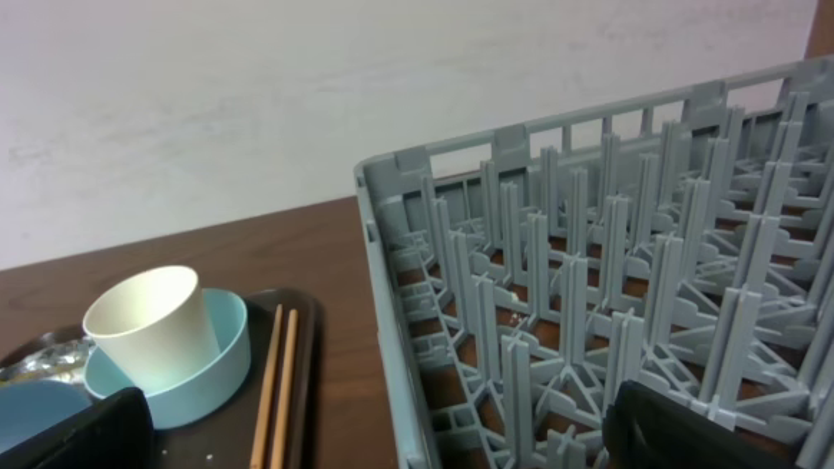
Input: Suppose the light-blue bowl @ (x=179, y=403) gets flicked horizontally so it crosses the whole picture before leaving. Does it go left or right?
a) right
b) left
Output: a
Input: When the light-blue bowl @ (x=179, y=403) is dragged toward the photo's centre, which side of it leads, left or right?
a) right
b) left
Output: a
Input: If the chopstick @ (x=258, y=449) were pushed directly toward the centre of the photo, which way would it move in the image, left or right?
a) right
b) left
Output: a
